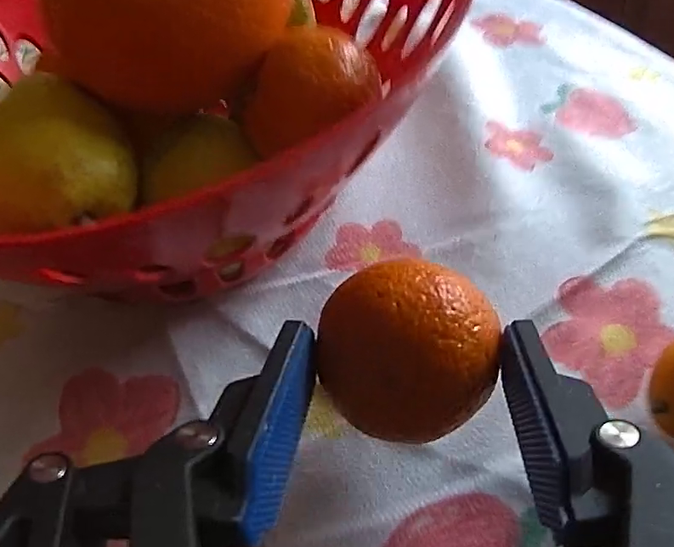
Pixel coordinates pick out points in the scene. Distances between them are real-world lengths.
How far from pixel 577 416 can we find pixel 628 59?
11.62 inches

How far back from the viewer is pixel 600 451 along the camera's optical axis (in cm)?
7.4

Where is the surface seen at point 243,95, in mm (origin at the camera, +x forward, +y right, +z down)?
(148, -29, -52)

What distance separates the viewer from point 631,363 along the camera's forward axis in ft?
0.512

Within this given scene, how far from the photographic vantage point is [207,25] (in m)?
0.128

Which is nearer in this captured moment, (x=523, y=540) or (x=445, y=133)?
(x=523, y=540)

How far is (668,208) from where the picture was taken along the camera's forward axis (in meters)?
0.197

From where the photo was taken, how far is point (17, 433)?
157mm

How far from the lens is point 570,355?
162mm

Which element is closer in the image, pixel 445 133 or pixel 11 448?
pixel 11 448

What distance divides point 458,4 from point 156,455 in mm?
134

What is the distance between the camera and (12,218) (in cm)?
12.4

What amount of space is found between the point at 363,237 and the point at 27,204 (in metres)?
0.124

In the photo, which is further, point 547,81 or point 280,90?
point 547,81

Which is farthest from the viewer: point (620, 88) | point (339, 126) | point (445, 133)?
point (620, 88)

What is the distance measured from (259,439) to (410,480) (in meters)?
0.071

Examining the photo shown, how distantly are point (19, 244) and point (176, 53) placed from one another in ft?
0.229

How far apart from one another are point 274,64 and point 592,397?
118 millimetres

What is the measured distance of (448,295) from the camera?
11.6 centimetres

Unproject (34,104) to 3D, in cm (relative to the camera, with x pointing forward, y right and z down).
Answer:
(12.6, -8.9, -4.4)

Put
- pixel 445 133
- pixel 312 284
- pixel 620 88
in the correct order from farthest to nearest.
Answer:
pixel 620 88, pixel 445 133, pixel 312 284

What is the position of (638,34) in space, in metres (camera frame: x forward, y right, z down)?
(1.152, 0.823, -0.646)

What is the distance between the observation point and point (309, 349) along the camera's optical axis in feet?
0.400
